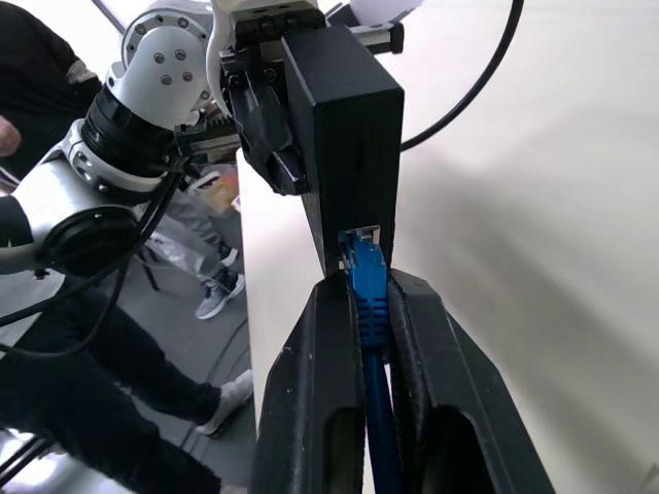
In this picture, how far from the camera is the surface at (566, 315), in m? -> 0.182
Which is closest to the camera between the small black box at (344, 122) and the surface at (54, 214)? -> small black box at (344, 122)
How far is the surface at (217, 69) from where the picture was taken, in m? -> 0.148
Could you estimate how far the surface at (478, 236) is from the camera, in m? -> 0.238
How far is the surface at (493, 265) from me, looking through this camera, in m? -> 0.220
Please tell me the depth of the surface at (356, 222) as seen from the camera. (Unit: m) -> 0.098
How far away does the surface at (368, 332) sit from the point where this was shot, in m? -> 0.080
What distance separates the surface at (478, 236) from the small black box at (344, 122), in m? -> 0.177
